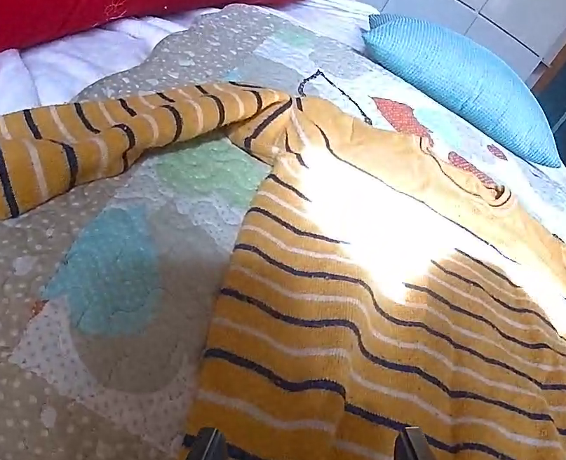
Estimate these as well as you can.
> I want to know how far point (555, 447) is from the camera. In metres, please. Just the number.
0.207
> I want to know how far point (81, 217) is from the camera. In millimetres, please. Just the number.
228
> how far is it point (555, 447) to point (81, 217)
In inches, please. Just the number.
12.6
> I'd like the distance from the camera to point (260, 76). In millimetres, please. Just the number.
494
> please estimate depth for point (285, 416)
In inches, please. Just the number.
6.7
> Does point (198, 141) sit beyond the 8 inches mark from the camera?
yes
